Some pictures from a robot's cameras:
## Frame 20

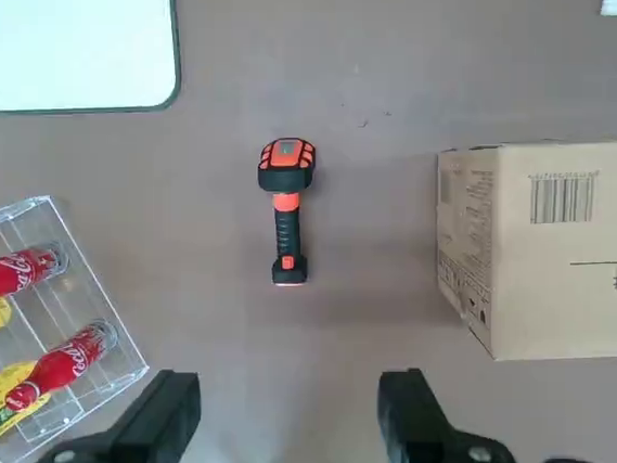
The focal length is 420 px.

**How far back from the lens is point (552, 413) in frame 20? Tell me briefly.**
Approximately 25.5 in.

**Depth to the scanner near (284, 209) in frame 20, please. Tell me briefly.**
Depth: 21.9 in.

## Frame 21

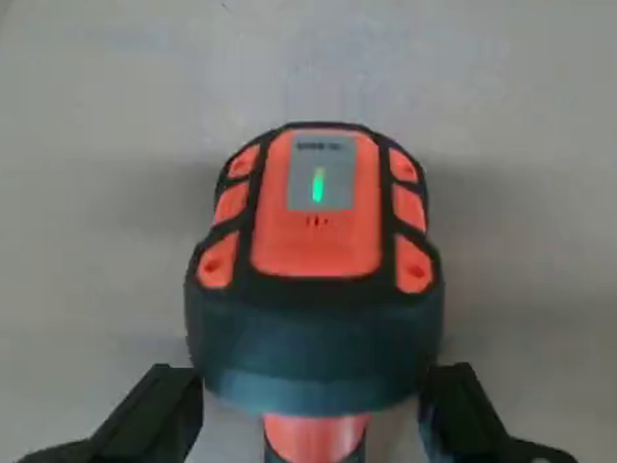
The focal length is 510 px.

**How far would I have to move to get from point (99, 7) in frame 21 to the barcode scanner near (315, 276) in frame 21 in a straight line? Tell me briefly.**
approx 5.8 in

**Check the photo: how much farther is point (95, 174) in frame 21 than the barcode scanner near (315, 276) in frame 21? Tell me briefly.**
Estimated 3.5 in.

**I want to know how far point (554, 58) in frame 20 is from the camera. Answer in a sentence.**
The camera is 22.0 in from point (554, 58) in frame 20.

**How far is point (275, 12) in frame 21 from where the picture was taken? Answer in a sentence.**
Point (275, 12) in frame 21 sits about 7.6 in away.

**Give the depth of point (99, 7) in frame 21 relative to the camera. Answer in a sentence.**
I'd estimate 7.8 in.

